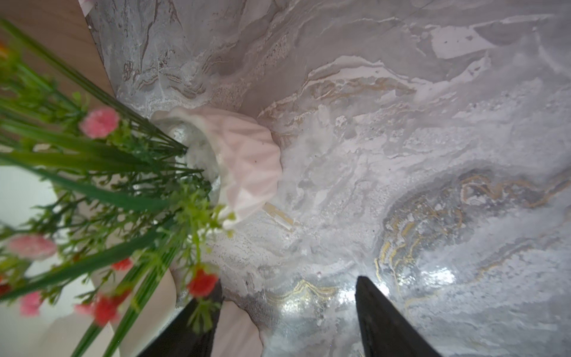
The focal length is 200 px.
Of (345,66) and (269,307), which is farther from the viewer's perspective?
(269,307)

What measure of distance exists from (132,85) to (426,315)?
14.78 inches

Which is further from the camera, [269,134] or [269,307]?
[269,307]

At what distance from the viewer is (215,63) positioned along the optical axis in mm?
202

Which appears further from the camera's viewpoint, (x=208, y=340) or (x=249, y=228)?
(x=249, y=228)

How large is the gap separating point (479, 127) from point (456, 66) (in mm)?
43

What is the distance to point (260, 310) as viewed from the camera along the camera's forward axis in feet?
0.728

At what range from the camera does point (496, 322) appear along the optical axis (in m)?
0.151

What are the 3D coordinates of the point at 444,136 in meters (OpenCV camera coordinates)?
(0.117, -0.026, 0.147)

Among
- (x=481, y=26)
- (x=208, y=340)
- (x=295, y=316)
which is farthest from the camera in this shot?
(x=295, y=316)

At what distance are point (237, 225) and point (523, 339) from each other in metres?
0.246

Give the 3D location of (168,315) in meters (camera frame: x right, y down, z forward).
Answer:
(-0.141, 0.157, 0.241)

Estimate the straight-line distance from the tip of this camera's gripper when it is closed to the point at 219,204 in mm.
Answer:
59

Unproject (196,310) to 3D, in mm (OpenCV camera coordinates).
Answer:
(-34, 48, 76)

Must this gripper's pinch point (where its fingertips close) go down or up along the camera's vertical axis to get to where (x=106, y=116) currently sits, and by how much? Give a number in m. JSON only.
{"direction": "up", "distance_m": 0.069}

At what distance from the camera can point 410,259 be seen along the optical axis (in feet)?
0.543

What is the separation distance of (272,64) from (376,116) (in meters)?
0.101

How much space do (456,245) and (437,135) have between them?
0.080 m

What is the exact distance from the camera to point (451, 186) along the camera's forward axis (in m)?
0.150

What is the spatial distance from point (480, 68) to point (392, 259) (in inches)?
5.70

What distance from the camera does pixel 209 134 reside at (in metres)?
0.120

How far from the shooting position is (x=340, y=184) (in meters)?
0.176

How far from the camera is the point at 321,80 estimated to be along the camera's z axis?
6.72 inches

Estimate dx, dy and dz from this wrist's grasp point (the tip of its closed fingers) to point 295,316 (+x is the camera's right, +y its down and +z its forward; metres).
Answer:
(0.009, 0.087, 0.113)

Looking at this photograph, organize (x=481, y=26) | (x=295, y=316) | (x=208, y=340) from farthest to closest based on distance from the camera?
(x=295, y=316) → (x=481, y=26) → (x=208, y=340)

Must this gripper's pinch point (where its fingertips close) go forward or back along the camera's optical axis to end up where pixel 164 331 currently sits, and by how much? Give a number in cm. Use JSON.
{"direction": "back", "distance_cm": 2.9}

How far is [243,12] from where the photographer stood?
0.185m
